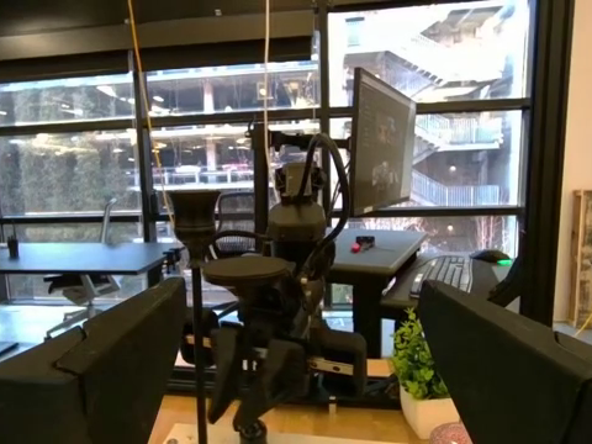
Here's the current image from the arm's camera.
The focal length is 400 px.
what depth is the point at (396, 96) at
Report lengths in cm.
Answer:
127.2 centimeters.
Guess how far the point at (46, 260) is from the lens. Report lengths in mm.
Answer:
2124 millimeters.
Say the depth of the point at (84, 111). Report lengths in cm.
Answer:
331.9 centimeters.
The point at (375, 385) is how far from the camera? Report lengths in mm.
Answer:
701 millimeters.
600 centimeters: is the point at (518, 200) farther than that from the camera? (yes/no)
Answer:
No.
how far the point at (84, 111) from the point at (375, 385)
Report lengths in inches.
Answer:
138.1 inches.
